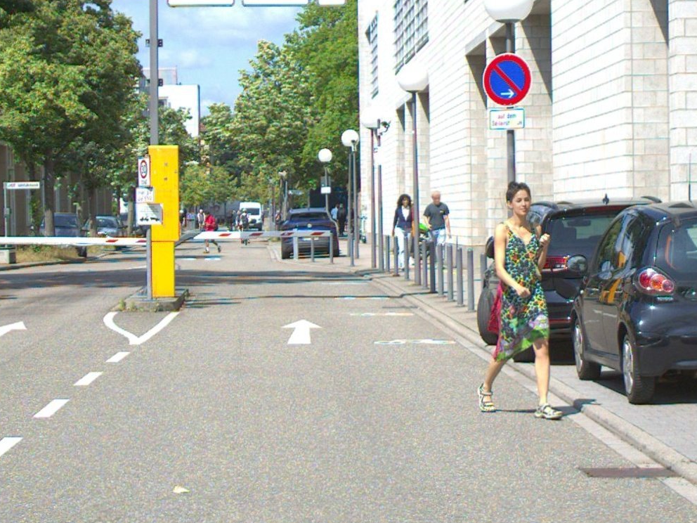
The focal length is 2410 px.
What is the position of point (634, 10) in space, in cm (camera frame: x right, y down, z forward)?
(374, -326, 3164)

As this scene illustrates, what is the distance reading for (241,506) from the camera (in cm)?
1226

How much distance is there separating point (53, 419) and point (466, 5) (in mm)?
43337

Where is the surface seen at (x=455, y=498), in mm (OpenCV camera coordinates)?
(557, 1229, 12605)

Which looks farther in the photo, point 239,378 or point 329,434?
point 239,378

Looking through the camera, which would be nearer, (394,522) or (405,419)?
(394,522)

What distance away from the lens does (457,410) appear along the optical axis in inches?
705

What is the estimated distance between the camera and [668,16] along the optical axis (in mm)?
30673

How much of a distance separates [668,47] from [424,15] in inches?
1855

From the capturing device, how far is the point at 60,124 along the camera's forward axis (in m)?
73.4

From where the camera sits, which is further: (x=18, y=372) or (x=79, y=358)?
(x=79, y=358)

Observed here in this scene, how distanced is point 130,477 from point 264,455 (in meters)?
1.47

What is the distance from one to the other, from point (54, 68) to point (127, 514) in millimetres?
62774

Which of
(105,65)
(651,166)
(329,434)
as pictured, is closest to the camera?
(329,434)

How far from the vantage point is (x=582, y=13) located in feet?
122

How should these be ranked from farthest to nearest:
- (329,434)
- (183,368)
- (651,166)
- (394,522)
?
(651,166) > (183,368) > (329,434) > (394,522)

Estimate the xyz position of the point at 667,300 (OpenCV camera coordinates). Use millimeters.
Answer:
(2268, 274, 17309)

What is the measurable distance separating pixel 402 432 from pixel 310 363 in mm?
6957

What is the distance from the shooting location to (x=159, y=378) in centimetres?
2087

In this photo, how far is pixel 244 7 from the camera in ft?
120

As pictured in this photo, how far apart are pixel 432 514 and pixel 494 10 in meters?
40.4

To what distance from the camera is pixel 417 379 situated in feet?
69.0

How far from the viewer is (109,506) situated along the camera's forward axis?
12.2m
